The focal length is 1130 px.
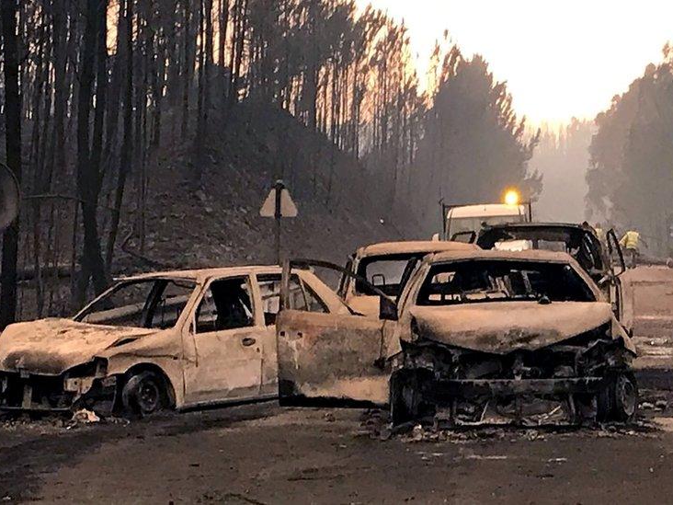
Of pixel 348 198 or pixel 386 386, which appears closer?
pixel 386 386

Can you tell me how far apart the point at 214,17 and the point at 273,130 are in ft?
50.7

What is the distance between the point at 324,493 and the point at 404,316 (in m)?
2.26

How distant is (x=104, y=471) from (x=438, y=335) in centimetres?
266

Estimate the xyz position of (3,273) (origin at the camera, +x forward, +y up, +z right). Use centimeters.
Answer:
(1513, -28, -446)

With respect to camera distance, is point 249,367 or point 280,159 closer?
point 249,367

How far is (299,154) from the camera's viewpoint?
6811 centimetres

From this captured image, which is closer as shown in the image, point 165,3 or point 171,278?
point 171,278

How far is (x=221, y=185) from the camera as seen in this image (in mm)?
50577

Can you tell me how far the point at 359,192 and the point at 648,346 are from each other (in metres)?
59.0

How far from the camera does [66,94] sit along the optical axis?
40127 mm

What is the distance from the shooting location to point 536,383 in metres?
8.47

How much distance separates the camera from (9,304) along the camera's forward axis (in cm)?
1488

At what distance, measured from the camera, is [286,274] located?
10.2 meters

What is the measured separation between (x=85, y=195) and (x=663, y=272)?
101 ft

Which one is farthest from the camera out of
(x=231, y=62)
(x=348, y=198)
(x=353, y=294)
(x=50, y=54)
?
(x=348, y=198)

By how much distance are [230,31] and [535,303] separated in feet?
176

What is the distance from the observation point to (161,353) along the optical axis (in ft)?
33.3

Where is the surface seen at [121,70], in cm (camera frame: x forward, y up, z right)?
(3278, 528, -623)

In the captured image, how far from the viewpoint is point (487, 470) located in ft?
25.1

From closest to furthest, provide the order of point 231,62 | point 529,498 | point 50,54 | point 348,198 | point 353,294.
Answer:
point 529,498 → point 353,294 → point 50,54 → point 231,62 → point 348,198

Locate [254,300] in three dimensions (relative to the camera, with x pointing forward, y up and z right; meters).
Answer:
(11.17, -0.47, -0.81)

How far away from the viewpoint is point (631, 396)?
29.9ft
